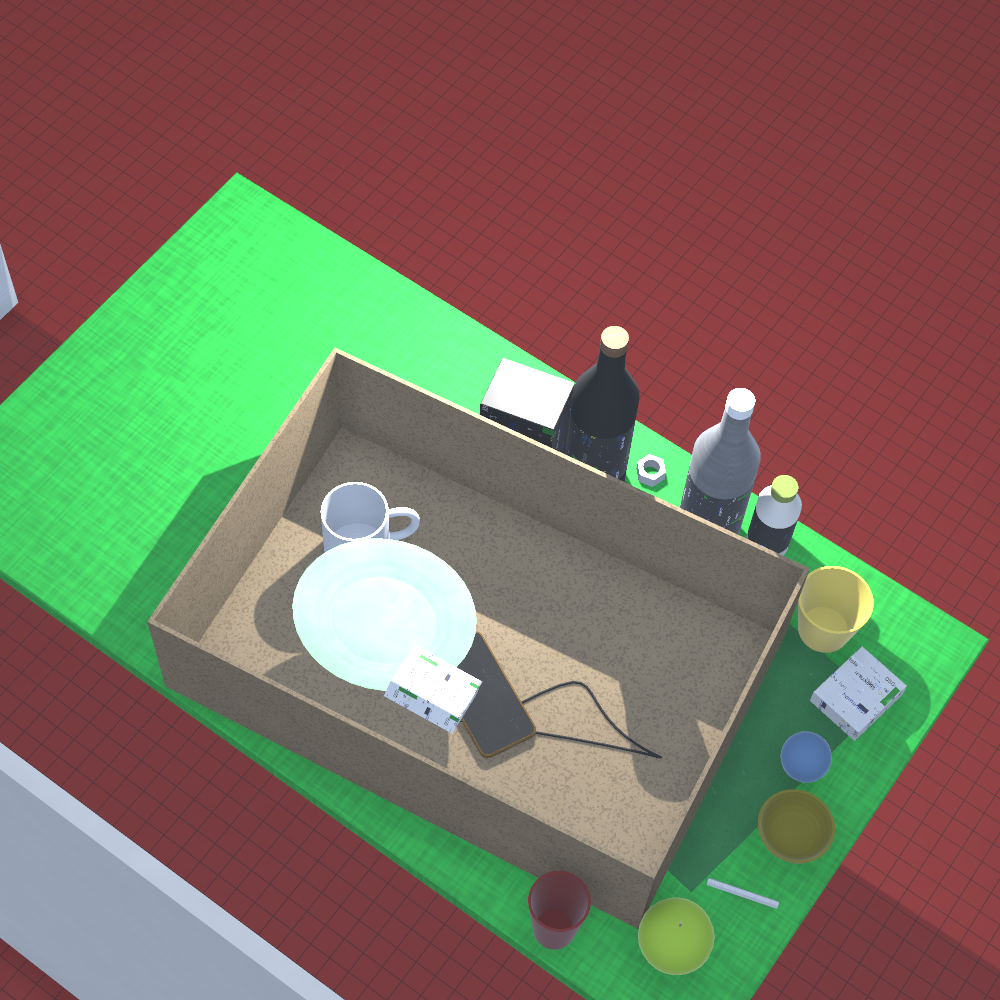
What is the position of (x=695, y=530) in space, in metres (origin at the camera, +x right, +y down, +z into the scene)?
(0.219, 0.034, 2.219)

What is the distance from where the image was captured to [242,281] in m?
2.543

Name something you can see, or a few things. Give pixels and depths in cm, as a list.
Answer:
- box [858,693]: 226.0 cm
- phone [493,704]: 225.2 cm

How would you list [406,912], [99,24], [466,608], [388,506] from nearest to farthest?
1. [466,608]
2. [388,506]
3. [406,912]
4. [99,24]

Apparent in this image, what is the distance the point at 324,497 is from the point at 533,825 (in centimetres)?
54.3

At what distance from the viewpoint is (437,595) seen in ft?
7.322

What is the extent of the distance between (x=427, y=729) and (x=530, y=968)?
74.1 cm

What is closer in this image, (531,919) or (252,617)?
(531,919)

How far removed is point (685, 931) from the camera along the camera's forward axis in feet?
6.794

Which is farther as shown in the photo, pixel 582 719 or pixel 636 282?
pixel 636 282

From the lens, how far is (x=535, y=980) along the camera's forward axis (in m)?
2.841

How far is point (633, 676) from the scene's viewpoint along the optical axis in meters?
2.287

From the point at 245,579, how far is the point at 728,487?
577 mm

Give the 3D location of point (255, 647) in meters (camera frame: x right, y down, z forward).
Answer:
(-0.282, 0.170, 2.289)

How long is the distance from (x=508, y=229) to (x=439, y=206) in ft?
0.430

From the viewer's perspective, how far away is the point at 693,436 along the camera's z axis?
129.73 inches

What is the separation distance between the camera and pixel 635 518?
2.263 meters

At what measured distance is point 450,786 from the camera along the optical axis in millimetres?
2069
